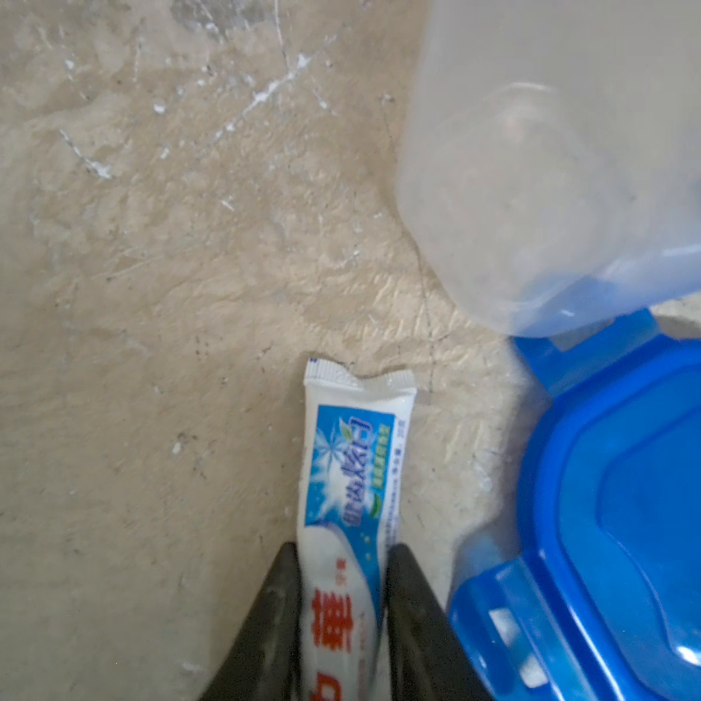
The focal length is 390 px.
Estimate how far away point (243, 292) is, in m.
0.09
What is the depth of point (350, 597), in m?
0.07
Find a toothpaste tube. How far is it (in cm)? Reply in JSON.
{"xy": [359, 412], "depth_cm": 8.4}
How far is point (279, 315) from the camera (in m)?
0.09
